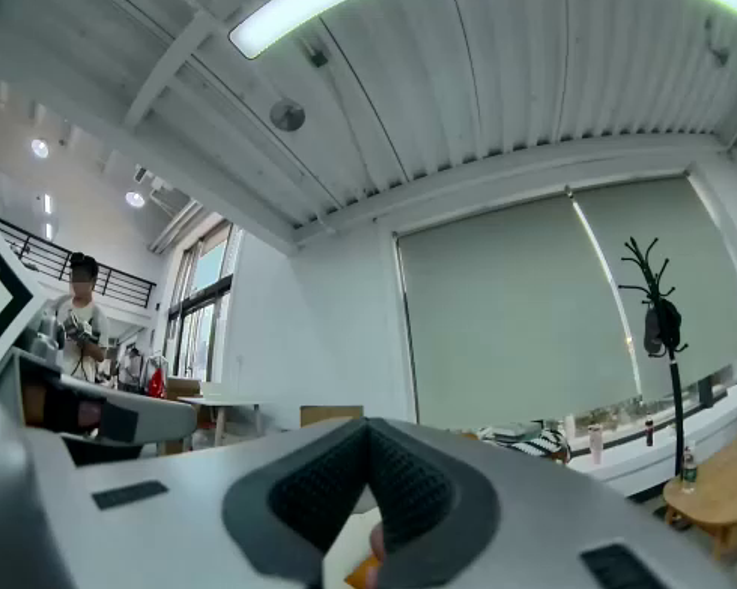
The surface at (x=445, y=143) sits 1.74m from the camera.
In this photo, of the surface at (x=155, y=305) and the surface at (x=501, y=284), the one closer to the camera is the surface at (x=501, y=284).
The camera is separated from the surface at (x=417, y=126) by 1.58m.
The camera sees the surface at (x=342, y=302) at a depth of 2.11m.
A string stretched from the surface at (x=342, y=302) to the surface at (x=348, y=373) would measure 0.65m.
